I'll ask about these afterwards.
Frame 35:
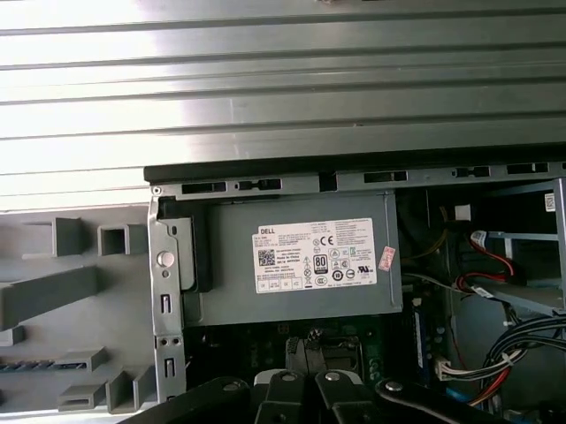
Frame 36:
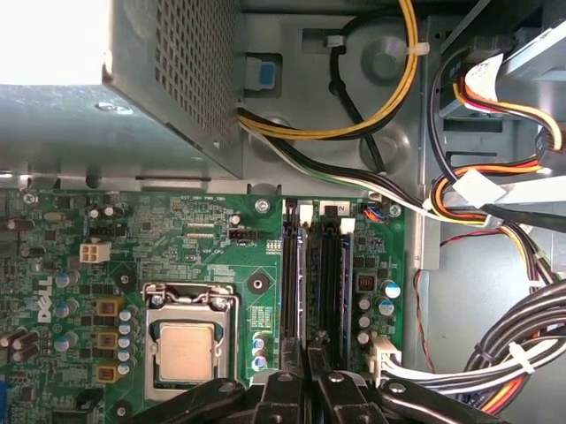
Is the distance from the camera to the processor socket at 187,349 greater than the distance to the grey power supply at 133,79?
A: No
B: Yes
B: Yes
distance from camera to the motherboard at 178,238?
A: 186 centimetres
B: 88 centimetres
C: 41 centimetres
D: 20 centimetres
D: 20 centimetres
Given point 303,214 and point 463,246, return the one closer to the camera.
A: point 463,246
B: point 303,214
B: point 303,214
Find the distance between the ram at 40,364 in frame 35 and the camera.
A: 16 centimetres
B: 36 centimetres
B: 36 centimetres
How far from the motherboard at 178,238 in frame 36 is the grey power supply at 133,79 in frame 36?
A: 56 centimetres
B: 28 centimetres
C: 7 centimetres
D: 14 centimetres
D: 14 centimetres
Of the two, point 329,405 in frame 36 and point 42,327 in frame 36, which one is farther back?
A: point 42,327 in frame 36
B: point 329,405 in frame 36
A: point 42,327 in frame 36
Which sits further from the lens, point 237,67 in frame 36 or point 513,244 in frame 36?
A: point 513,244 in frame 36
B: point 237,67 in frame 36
A: point 513,244 in frame 36
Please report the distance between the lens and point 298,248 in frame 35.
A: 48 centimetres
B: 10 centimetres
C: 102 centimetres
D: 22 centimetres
D: 22 centimetres
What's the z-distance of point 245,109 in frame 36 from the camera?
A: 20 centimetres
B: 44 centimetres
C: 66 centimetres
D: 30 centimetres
A: 20 centimetres
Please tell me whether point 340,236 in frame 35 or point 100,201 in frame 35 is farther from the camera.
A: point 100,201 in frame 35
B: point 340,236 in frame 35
A: point 100,201 in frame 35
